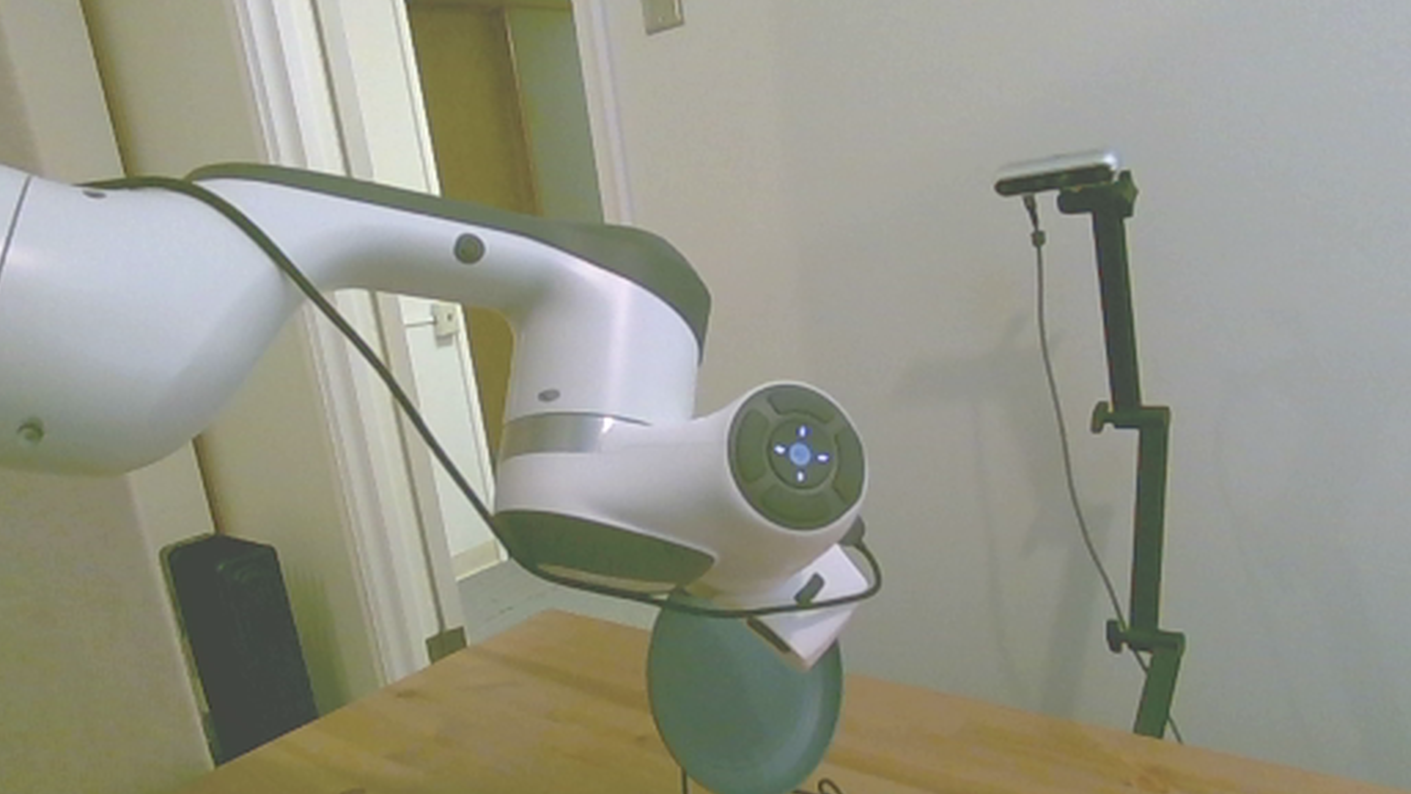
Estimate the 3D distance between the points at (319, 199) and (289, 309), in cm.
4.9
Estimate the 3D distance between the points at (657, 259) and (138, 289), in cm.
23.3
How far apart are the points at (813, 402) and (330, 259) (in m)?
0.22
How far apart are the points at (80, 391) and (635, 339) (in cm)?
23.4
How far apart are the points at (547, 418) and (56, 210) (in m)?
0.21
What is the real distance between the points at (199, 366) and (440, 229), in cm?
12.9
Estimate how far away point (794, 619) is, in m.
0.62
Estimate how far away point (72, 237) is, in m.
0.38
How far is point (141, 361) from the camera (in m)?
0.39
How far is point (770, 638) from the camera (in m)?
0.63
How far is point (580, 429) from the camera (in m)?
0.50
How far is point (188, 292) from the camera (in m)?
0.40
